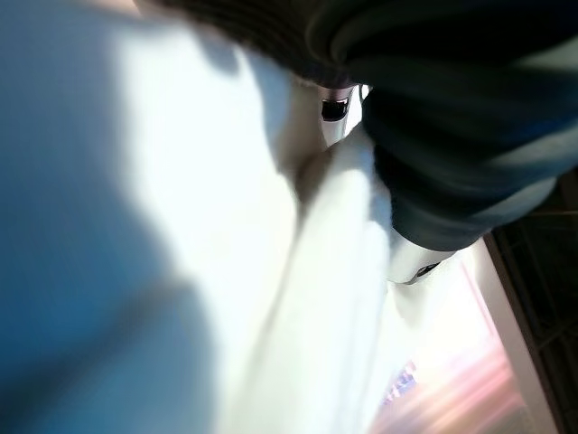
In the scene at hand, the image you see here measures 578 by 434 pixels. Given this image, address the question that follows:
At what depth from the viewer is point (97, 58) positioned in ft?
0.209

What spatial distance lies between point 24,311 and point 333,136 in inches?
3.62

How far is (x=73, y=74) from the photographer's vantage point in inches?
2.41

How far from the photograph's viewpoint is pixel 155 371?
4.9cm

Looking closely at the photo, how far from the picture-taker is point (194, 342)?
55mm

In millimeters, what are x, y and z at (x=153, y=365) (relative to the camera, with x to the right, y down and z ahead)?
(-24, 22, 49)

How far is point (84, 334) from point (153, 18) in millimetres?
68

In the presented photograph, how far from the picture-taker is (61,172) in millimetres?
61

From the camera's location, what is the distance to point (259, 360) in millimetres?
62

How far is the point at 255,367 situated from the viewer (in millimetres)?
61

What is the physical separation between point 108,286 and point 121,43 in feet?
0.184

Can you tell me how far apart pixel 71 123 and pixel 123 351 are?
0.050 meters

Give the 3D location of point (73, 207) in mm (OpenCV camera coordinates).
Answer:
(-48, -6, 63)

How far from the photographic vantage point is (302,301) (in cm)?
6.5

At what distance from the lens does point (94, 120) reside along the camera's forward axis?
0.064 m

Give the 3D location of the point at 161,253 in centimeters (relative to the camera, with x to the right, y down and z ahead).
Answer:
(-2.4, 0.3, 5.2)

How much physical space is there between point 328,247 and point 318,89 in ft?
0.141

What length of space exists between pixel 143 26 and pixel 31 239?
54 millimetres
